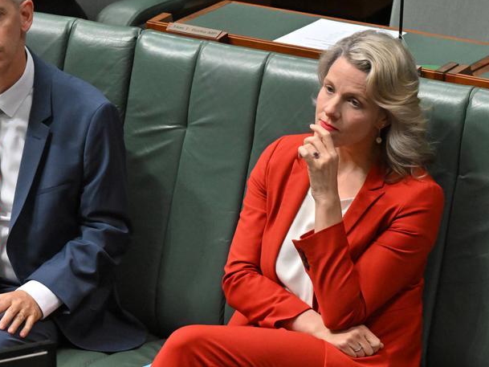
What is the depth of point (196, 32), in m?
14.508
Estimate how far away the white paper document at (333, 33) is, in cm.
1458.7
